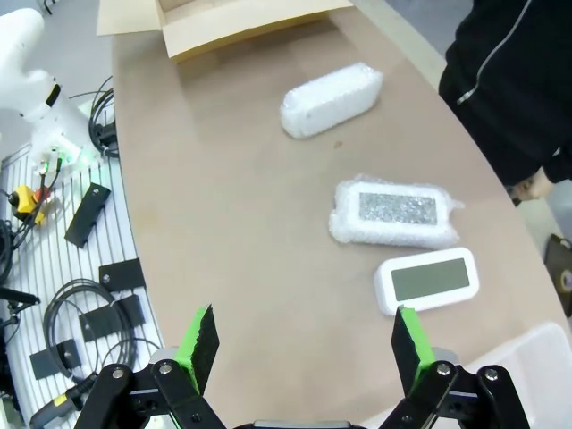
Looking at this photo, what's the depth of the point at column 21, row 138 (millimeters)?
1510 millimeters
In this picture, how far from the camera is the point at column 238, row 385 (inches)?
15.5 inches
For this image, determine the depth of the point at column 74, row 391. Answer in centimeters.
48.0 centimeters
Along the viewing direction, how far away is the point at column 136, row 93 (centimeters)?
58.3 centimeters
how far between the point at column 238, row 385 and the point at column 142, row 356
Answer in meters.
0.263 meters
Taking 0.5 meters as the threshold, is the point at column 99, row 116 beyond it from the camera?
yes
